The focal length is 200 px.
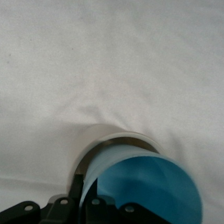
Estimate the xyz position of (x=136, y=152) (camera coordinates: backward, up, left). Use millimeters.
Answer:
(-155, -31, -18)

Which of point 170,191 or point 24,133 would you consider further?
point 24,133

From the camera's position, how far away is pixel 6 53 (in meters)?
0.21

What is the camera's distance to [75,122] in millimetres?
238

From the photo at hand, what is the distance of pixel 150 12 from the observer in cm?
25.2

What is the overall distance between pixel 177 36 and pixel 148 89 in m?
0.08

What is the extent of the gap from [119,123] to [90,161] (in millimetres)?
69

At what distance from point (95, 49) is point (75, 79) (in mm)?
42

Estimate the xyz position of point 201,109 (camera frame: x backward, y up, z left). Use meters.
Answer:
(-0.276, 0.003, -0.118)

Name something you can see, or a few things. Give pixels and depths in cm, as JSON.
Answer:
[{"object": "cloth", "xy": [33, 66], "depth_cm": 22.3}, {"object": "mug", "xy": [97, 137], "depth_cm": 23.4}, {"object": "blue cup", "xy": [148, 192], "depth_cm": 18.9}]

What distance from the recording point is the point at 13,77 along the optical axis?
0.716ft

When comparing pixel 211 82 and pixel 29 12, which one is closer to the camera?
pixel 29 12

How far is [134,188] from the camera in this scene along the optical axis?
19.6 cm

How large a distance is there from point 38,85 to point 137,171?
0.14m

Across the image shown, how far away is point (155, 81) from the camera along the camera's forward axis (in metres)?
0.26

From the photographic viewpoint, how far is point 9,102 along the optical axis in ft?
0.72

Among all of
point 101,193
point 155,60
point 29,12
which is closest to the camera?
point 101,193

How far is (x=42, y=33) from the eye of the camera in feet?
0.73
